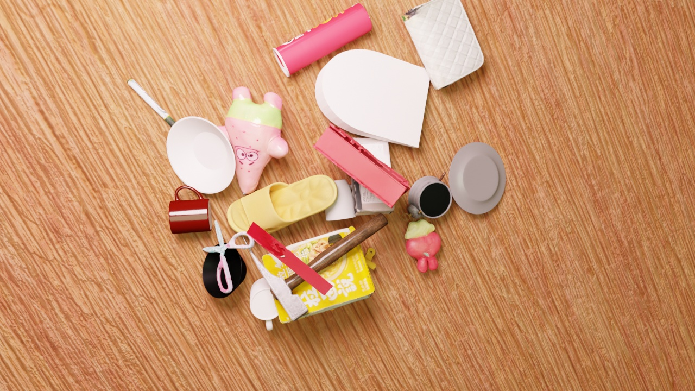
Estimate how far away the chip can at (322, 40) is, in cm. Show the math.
Edge pixels: (278, 63), (368, 13)
Actual span across the view ~ 23.2 cm
Span in pixels = sqrt((368 - 278)**2 + (63 - 13)**2) = 103 px
Focal length ~ 500 px
Distance = focal length * actual span / span in pixels = 500 * 23.2 / 103 = 112.6 cm
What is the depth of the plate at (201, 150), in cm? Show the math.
Edge pixels: (202, 118), (202, 193)
Actual span across the view ~ 16.6 cm
Span in pixels = 193 - 118 = 75 px
Distance = focal length * actual span / span in pixels = 500 * 16.6 / 75 = 110.7 cm
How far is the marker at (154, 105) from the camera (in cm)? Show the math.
Edge pixels: (128, 79), (173, 124)
Actual span across the view ~ 13.9 cm
Span in pixels = sqrt((173 - 128)**2 + (124 - 79)**2) = 64 px
Distance = focal length * actual span / span in pixels = 500 * 13.9 / 64 = 108.6 cm
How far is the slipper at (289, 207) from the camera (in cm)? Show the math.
Edge pixels: (229, 226), (334, 181)
Actual span across the view ~ 25.5 cm
Span in pixels = sqrt((334 - 229)**2 + (226 - 181)**2) = 114 px
Distance = focal length * actual span / span in pixels = 500 * 25.5 / 114 = 111.8 cm
